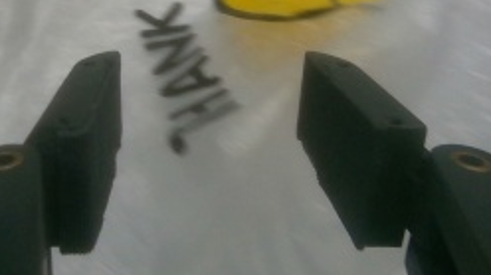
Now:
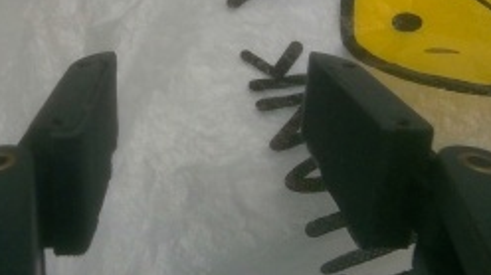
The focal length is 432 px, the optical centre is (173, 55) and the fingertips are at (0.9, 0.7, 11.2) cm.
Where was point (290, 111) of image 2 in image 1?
[170, 49]
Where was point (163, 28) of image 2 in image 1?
out of view
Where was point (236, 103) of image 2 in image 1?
[129, 46]
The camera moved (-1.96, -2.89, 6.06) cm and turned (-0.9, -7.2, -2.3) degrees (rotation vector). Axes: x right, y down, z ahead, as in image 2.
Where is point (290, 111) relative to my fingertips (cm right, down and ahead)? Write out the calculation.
Match in image 1: (170, 49)
Lens distortion: small
With the camera's turn undone = (170, 49) rotated by (0.9, 7.2, 2.3) degrees = (225, 43)
Parallax in y = 43 - 111 = -68 px
Pixels from centre = 43 - 55 = -12 px
Depth = (focal length * move down - pixels from centre * move ahead) / parallax = (432 * (-2.89) - (-12) * 6.06) / (-68) = (-1248.48 - (-72.72)) / (-68) = -1175.76 / (-68) = 17.3 cm
Right of the camera = (x - centre x) * depth / focal length = (290 - 173) * 17.3 / 432 = 4.7 cm
Down from the camera = (y - centre y) * depth / focal length = (111 - 55) * 17.3 / 432 = 2.2 cm
Offset = (right, down, depth) - fingertips = (4.7, 2.2, 17.3) - (0.9, 0.7, 11.2) = (3.8, 1.5, 6.1) cm
Would the fingertips close on that exact spot? no
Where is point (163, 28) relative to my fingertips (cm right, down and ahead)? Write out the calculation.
Match in image 1: out of view, so can't triangulate
Depth by eye ~ 19.7 cm
Right of the camera = (x - centre x) * depth / focal length = (163 - 173) * 19.7 / 432 = -0.5 cm
Down from the camera = (y - centre y) * depth / focal length = (28 - 55) * 19.7 / 432 = -1.2 cm
Offset = (right, down, depth) - fingertips = (-0.5, -1.2, 19.7) - (0.9, 0.7, 11.2) = (-1.4, -1.9, 8.5) cm
Would the fingertips close on that exact spot? no
